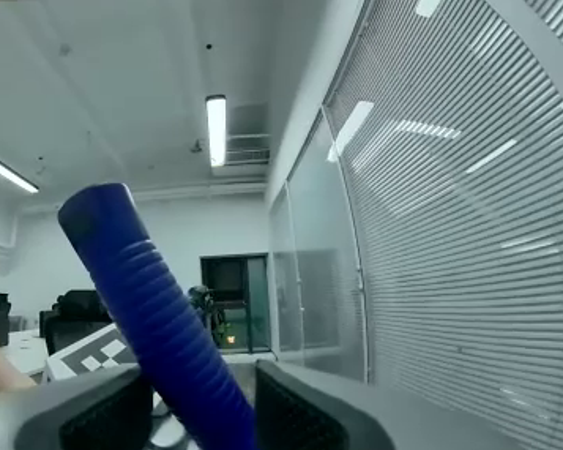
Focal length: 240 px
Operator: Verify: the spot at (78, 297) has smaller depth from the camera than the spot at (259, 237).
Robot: Yep.
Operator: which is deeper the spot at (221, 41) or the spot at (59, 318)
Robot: spot at (221, 41)
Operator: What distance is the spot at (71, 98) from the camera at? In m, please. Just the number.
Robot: 2.1
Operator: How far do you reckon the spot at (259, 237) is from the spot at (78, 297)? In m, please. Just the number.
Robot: 3.7
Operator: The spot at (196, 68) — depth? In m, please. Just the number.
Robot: 2.7
